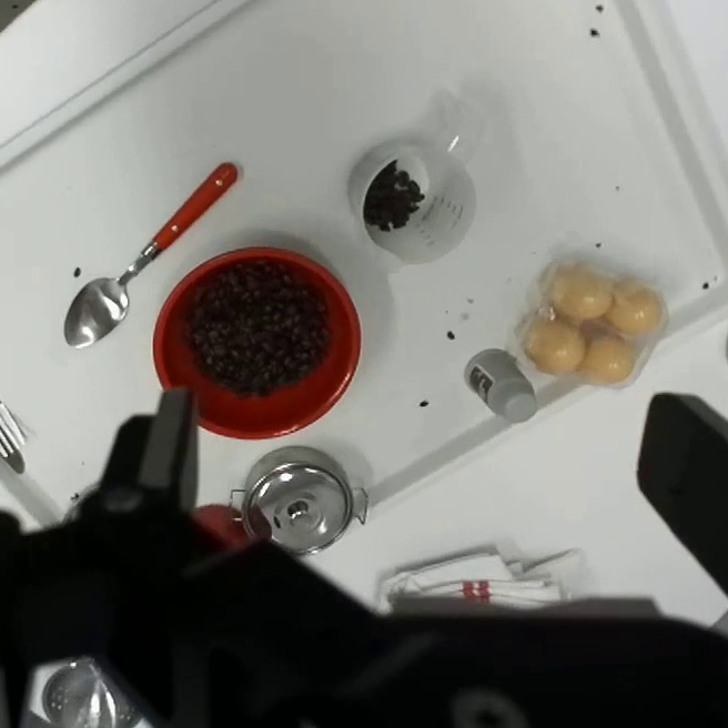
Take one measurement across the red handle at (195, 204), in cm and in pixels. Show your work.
True size ≈ 8.9 cm
Edge pixels: (157, 244), (234, 166)
Size in pixels = √((234 - 157)² + (244 - 166)²) = 110 px
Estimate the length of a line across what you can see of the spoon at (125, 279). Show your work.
True size ≈ 20.3 cm
Edge pixels: (66, 340), (236, 169)
Size in pixels = √((236 - 66)² + (340 - 169)²) = 241 px
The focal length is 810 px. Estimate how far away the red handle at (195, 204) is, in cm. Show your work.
Depth = focal length × true size / size in pixels = 810 × 8.9 / 110 = 65.5 cm
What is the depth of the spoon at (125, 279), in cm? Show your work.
Depth = focal length × true size / size in pixels = 810 × 20.3 / 241 = 68.2 cm
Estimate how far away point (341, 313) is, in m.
0.660
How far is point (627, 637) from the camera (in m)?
0.093
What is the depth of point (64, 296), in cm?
67.5
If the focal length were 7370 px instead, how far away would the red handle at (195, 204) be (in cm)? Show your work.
Depth = focal length × true size / size in pixels = 7370 × 8.9 / 110 = 596.3 cm
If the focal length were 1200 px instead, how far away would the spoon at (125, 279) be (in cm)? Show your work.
Depth = focal length × true size / size in pixels = 1200 × 20.3 / 241 = 101.1 cm
